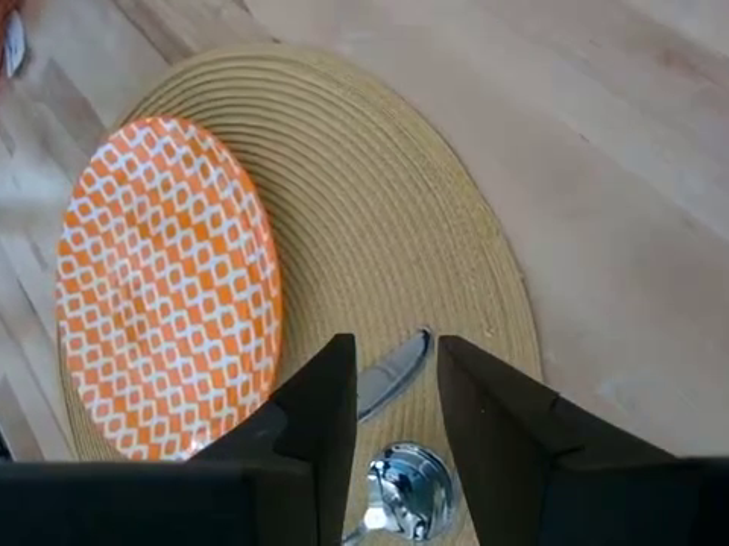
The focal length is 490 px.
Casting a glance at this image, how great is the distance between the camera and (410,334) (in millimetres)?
226

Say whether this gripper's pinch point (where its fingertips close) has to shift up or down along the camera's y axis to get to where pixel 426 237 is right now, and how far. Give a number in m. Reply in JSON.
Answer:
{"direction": "up", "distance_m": 0.035}

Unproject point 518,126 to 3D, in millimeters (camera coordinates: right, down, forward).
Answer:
(61, -58, 199)

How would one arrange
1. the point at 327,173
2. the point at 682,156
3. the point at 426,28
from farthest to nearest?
the point at 327,173 → the point at 426,28 → the point at 682,156

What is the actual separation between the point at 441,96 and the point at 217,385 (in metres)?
0.192

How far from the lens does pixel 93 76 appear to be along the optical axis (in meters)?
0.358

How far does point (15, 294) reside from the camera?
43.3cm

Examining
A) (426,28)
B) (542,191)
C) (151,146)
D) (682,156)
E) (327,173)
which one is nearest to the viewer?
(682,156)

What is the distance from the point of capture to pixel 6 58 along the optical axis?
1.399ft

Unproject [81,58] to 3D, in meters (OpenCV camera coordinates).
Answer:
(-0.212, -0.161, 0.366)

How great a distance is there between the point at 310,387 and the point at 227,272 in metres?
0.208

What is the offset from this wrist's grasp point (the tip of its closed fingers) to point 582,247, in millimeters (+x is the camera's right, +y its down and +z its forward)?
(73, -28, 79)

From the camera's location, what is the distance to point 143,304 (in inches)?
12.47

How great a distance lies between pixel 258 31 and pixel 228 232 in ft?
0.369

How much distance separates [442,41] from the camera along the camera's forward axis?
0.707 feet

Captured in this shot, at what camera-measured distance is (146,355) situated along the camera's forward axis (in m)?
0.314

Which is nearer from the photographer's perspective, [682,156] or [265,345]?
[682,156]

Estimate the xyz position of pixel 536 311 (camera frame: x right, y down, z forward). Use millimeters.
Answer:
(68, 15, 197)

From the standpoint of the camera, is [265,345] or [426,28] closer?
[426,28]

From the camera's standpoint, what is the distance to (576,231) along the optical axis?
189 millimetres

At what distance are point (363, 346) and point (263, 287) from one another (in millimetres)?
60

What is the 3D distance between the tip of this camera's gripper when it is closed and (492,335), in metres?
0.106

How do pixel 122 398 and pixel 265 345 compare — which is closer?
pixel 265 345

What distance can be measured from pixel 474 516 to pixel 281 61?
0.244m

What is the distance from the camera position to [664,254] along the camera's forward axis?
17.4 centimetres

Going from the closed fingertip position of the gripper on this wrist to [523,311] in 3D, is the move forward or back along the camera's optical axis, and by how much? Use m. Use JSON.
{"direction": "forward", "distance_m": 0.090}

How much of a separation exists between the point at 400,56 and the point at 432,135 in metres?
0.041
